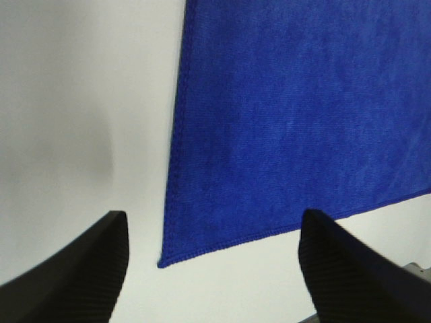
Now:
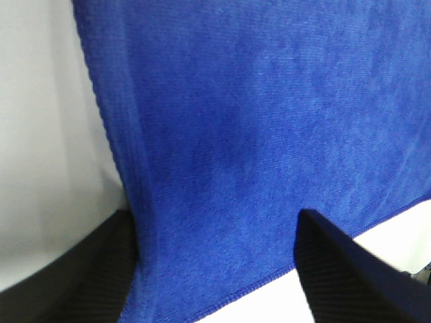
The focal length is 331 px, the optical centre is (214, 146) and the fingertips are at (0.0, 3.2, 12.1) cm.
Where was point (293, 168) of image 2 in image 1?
[321, 134]
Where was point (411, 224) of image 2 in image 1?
[417, 213]
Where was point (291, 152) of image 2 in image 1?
[320, 121]
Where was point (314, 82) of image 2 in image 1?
[337, 69]
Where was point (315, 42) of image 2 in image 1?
[338, 39]
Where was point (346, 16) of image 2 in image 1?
[359, 23]
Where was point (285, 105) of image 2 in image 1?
[316, 83]
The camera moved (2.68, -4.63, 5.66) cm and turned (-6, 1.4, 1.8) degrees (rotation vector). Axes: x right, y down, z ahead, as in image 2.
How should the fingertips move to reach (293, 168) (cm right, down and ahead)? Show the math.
In image 1: (321, 134)
Lens distortion: small
Without the rotation = (321, 134) rotated by (6, -1.4, -1.8) degrees = (312, 96)
Parallax in y = 96 - 168 = -72 px
Pixels from centre = 96 - 146 = -50 px
Depth = (focal length * move down - pixels from centre * move ahead) / parallax = (331 * (-4.63) - (-50) * 5.66) / (-72) = (-1532.53 - (-283)) / (-72) = -1249.53 / (-72) = 17.4 cm
Right of the camera = (x - centre x) * depth / focal length = (293 - 214) * 17.4 / 331 = 4.2 cm
Down from the camera = (y - centre y) * depth / focal length = (168 - 146) * 17.4 / 331 = 1.2 cm
Offset = (right, down, depth) - fingertips = (4.2, 1.2, 17.4) - (0.0, 3.2, 12.1) = (4.2, -2.0, 5.3) cm
Is that point where the fingertips would close? no
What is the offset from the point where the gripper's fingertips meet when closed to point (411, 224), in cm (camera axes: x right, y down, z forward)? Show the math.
In image 1: (417, 213)
Lens distortion: small
Without the rotation = (417, 213) rotated by (6, -1.4, -1.8) degrees = (405, 171)
Parallax in y = 171 - 224 = -53 px
Pixels from centre = 171 - 146 = 25 px
Depth = (focal length * move down - pixels from centre * move ahead) / parallax = (331 * (-4.63) - 25 * 5.66) / (-53) = (-1532.53 - 141.5) / (-53) = -1674.03 / (-53) = 31.6 cm
Right of the camera ~ 18.6 cm
Down from the camera ~ 7.3 cm
Offset = (right, down, depth) - fingertips = (18.6, 7.3, 31.6) - (0.0, 3.2, 12.1) = (18.6, 4.1, 19.5) cm
Is that point where the fingertips would close? no
